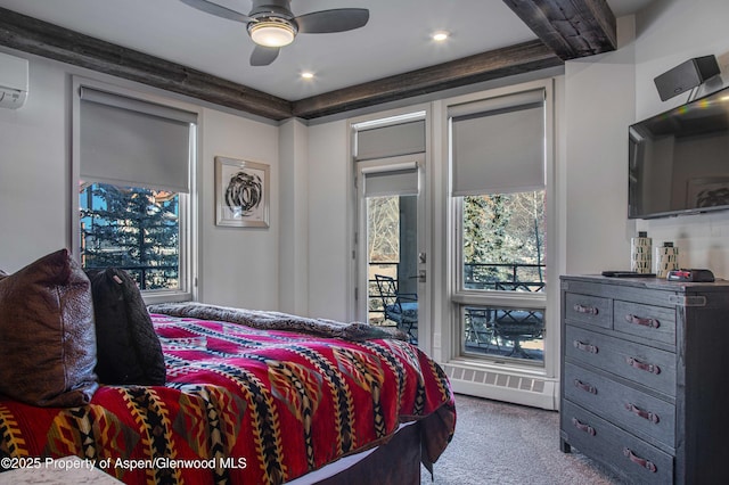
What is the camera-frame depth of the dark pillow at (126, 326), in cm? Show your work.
Edges: (121, 269), (132, 385)
Physical size across the view ≈ 32.5 cm
Size in the image = √((132 - 121)² + (385 - 269)²) = 117 px
Focal length ≈ 470 px
Distance from the camera = focal length × physical size / size in the image = 470 × 32.5 / 117 = 130.6 cm
